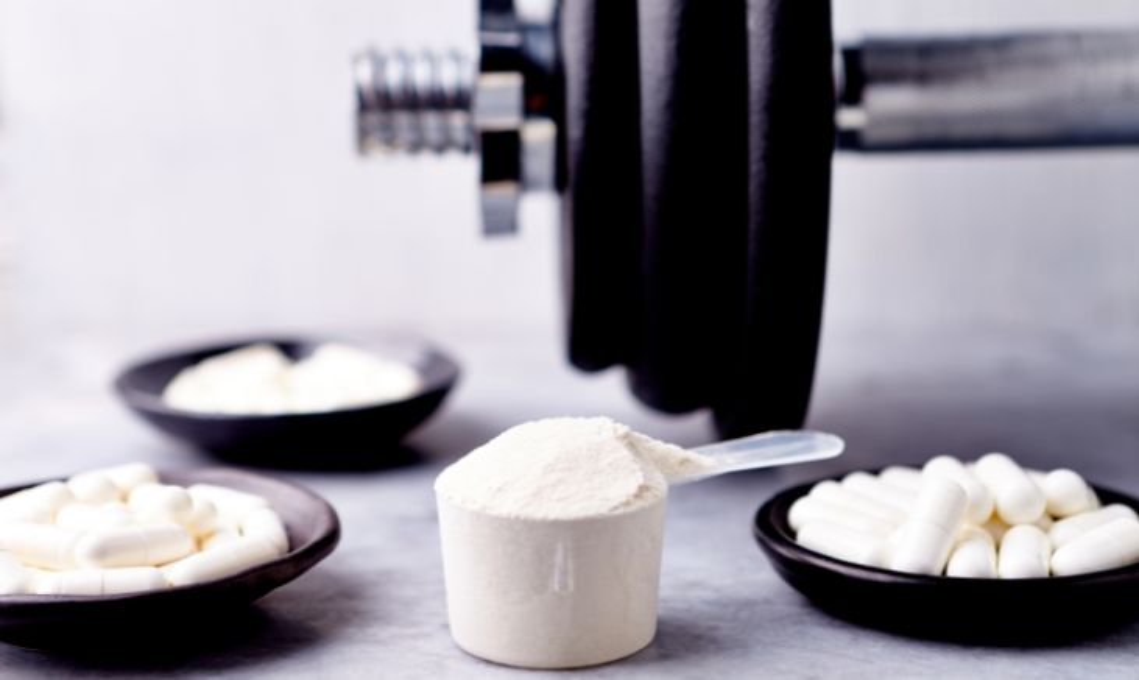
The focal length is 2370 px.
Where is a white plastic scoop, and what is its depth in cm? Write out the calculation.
Position in the image: (764, 453)
Edges: (669, 478), (842, 440)
Size in pixels = √((842 − 669)² + (478 − 440)²) = 177 px
Physical size ≈ 3.4 cm
Distance from the camera = focal length × physical size / size in pixels = 2370 × 3.4 / 177 = 45.5 cm
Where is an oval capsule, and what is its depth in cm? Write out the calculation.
Position in the image: (98, 580)
Edges: (33, 582), (165, 579)
Size in pixels = √((165 − 33)² + (582 − 579)²) = 132 px
Physical size ≈ 2.3 cm
Distance from the camera = focal length × physical size / size in pixels = 2370 × 2.3 / 132 = 41.3 cm
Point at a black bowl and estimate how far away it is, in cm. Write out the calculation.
Position in the image: (293, 428)
Edges: (128, 406), (433, 412)
Size in pixels = √((433 − 128)² + (412 − 406)²) = 305 px
Physical size ≈ 7.3 cm
Distance from the camera = focal length × physical size / size in pixels = 2370 × 7.3 / 305 = 56.7 cm
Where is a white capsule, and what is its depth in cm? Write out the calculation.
Position in the image: (220, 562)
Edges: (165, 576), (275, 548)
Size in pixels = √((275 − 165)² + (576 − 548)²) = 114 px
Physical size ≈ 2.0 cm
Distance from the camera = focal length × physical size / size in pixels = 2370 × 2.0 / 114 = 41.6 cm
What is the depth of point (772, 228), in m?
0.47
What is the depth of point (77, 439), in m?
0.61
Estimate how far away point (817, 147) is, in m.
0.47
